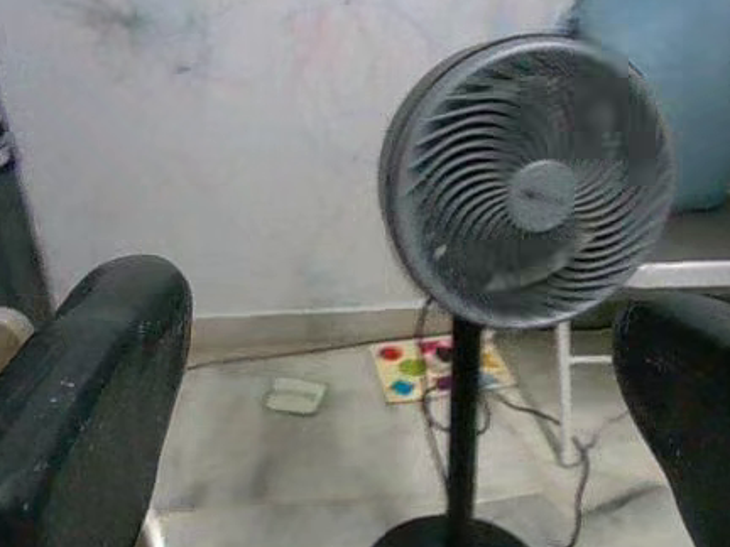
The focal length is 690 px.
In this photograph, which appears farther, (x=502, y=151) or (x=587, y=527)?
(x=587, y=527)

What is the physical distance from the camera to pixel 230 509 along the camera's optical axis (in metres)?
1.121

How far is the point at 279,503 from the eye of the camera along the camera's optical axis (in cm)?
113.3

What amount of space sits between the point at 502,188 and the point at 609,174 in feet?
0.345

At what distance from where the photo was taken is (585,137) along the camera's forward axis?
59.8 cm

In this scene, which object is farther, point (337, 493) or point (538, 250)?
point (337, 493)

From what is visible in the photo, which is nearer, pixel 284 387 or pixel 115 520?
pixel 115 520

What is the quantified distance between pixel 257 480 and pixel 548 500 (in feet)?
1.590

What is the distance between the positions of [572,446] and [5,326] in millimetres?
1049

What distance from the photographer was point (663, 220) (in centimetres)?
62.9

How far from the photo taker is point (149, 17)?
3.992ft

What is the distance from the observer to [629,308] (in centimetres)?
10.3

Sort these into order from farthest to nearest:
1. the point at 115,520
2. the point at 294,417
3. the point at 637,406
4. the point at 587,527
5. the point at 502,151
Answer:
1. the point at 294,417
2. the point at 587,527
3. the point at 502,151
4. the point at 637,406
5. the point at 115,520

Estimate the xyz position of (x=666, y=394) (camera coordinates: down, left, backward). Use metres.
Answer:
(0.016, -0.039, -0.090)

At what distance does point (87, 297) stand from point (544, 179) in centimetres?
54.2

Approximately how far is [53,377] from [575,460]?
1.252m

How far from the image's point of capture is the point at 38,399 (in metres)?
0.063

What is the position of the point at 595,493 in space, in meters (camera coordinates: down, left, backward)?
(0.366, -0.382, -1.146)

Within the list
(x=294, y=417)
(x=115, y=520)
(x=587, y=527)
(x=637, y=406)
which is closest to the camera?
(x=115, y=520)

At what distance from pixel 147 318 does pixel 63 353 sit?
1.3cm

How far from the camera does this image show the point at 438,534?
1.042m

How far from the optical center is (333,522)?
1099 millimetres

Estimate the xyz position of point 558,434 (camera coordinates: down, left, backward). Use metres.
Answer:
(0.294, -0.352, -1.260)
